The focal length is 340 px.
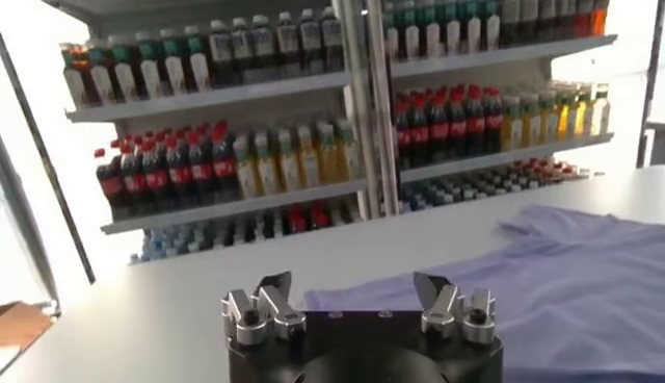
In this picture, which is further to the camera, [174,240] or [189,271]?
[174,240]

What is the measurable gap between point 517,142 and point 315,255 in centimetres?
104.0

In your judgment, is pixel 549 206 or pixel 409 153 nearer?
pixel 549 206

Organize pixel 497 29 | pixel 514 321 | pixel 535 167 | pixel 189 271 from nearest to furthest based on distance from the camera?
pixel 514 321
pixel 189 271
pixel 497 29
pixel 535 167

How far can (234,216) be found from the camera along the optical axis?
139.8 cm

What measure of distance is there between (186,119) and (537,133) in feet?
4.44

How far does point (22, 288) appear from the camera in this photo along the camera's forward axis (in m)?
1.77

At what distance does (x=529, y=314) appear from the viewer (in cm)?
36.4

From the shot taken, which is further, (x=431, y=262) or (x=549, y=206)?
(x=549, y=206)

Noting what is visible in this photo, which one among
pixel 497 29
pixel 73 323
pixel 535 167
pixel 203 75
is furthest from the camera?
pixel 535 167

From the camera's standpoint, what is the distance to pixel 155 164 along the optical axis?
108.1 cm

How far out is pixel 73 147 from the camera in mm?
1556

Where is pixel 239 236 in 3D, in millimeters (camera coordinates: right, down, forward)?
(-339, 145, 1251)

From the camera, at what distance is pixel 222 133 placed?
1.17 meters

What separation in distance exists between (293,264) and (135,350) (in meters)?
0.24

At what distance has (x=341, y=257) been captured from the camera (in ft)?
1.80

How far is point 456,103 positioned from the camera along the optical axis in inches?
47.19

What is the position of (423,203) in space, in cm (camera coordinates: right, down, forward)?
(34.9, 2.5, 131.5)

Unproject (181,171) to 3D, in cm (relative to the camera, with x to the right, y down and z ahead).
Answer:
(-48.7, -8.3, 110.1)

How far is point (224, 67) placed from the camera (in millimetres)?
1075

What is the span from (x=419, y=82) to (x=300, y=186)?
2.384 ft

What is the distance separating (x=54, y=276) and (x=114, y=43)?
141.6 centimetres

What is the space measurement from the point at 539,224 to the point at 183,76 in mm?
1030
